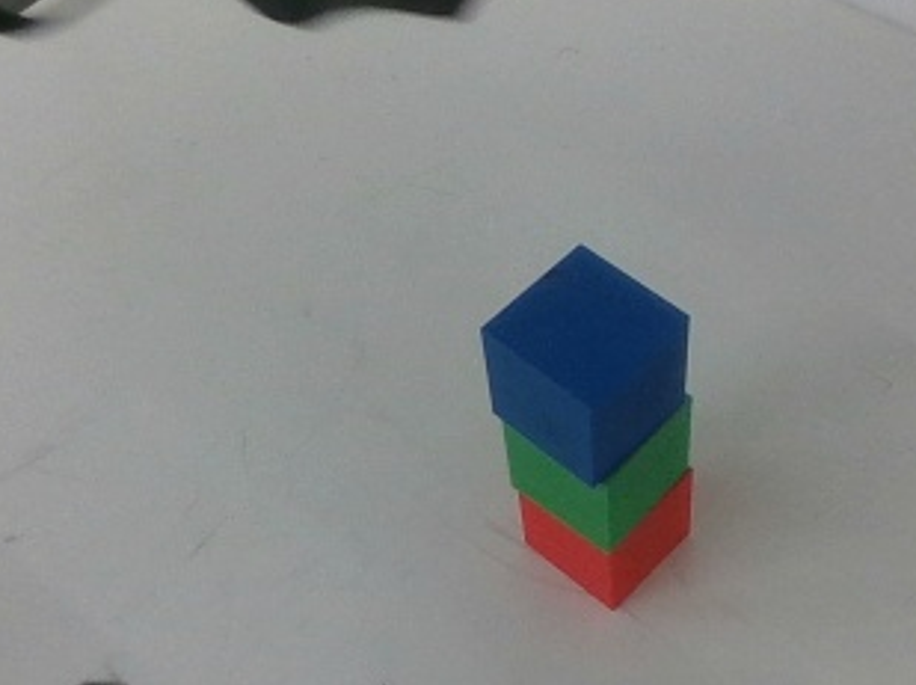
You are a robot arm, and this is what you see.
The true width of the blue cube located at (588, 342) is 6.7 cm.
